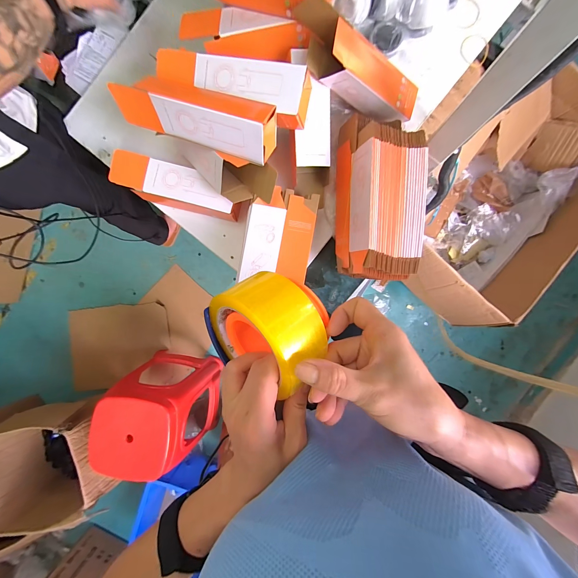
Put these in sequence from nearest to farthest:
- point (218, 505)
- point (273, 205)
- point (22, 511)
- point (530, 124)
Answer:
point (218, 505) < point (273, 205) < point (530, 124) < point (22, 511)

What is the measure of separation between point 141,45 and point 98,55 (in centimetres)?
10.3

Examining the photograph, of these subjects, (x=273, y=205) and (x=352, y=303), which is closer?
(x=352, y=303)

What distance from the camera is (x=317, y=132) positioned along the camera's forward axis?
0.447 m

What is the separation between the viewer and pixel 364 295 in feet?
4.079

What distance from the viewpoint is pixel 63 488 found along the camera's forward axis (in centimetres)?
120.1

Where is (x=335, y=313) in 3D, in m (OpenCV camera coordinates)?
(0.040, 0.021, 0.226)

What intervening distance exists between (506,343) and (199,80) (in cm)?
149.3

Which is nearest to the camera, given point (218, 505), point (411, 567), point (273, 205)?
point (411, 567)

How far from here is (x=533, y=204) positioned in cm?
98.6

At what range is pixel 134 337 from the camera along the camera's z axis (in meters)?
1.368

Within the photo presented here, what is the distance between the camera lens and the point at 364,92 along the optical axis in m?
0.421

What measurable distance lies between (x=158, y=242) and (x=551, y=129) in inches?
62.22

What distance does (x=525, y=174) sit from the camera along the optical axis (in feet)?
3.395

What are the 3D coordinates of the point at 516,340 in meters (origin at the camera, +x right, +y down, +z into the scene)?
(1.034, 0.234, 1.202)

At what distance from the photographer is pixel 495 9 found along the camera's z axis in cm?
52.1

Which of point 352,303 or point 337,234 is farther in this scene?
point 337,234

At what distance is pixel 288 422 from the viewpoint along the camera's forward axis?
8.87 inches

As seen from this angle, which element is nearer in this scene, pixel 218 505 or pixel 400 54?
pixel 218 505

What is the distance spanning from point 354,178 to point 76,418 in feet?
4.110

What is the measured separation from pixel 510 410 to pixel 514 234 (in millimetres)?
778

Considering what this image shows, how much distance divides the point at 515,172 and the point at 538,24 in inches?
41.29

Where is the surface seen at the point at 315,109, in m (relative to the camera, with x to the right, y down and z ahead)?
(0.044, -0.297, 0.438)
